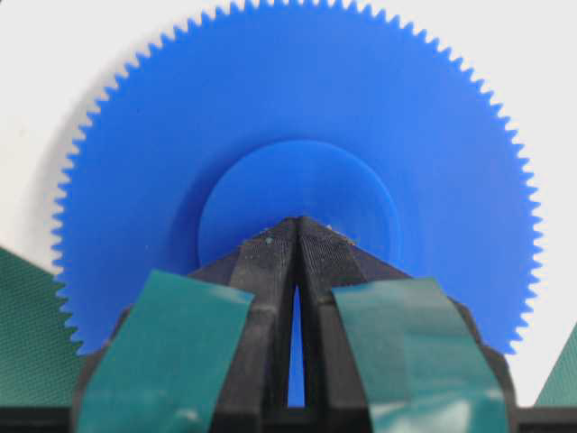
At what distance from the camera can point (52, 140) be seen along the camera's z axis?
0.175 m

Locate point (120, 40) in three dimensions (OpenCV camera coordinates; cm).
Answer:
(-4.8, -5.2, 17.4)

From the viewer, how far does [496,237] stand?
166 mm

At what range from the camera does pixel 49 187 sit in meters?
0.175

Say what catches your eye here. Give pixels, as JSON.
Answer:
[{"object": "raised hub", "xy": [297, 193]}]

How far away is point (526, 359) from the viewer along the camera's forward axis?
177mm

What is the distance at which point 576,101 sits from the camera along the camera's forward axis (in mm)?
177

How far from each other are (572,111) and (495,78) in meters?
0.026

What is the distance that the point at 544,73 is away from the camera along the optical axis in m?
0.175

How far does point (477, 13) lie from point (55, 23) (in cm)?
12.9

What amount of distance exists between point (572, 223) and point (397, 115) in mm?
66

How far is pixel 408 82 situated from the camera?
0.543ft

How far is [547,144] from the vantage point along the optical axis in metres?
0.175

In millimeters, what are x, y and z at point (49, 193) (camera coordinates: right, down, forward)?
(-70, -6, 175)

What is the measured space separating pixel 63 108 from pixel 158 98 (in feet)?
0.112
